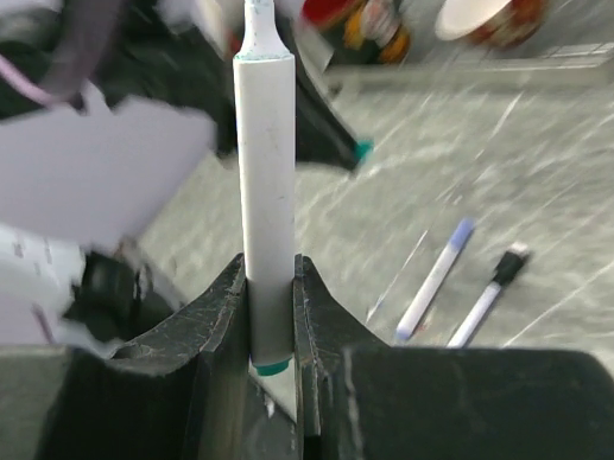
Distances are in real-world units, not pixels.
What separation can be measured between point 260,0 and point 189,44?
237 mm

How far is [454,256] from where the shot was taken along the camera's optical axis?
41.6cm

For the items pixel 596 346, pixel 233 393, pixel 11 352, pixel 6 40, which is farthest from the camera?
pixel 596 346

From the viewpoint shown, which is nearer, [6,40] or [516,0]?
[6,40]

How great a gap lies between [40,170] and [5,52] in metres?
0.476

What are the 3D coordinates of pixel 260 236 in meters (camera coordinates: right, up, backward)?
(-0.011, -0.002, -0.113)

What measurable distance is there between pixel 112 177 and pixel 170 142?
118 millimetres

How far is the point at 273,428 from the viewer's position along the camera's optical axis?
432 mm

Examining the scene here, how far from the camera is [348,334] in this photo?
8.5 centimetres

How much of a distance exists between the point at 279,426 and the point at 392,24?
1.537 feet

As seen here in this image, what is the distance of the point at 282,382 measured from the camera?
45.8cm

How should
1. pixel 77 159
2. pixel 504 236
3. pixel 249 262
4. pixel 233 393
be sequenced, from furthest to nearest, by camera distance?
pixel 77 159
pixel 504 236
pixel 249 262
pixel 233 393

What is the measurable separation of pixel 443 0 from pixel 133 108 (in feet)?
1.685

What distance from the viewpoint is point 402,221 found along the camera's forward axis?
47.9cm

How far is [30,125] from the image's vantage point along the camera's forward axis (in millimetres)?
686

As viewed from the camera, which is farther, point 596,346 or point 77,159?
point 77,159

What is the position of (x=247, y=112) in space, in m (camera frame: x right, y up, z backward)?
(-0.013, 0.025, -0.097)

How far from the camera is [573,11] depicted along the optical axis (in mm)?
495

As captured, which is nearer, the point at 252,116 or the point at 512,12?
the point at 252,116

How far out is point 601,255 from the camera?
350 mm

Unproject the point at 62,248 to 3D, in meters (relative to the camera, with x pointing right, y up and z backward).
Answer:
(-0.266, -0.020, -0.496)

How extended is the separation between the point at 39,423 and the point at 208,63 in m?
0.293

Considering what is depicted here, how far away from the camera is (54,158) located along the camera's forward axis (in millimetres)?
720
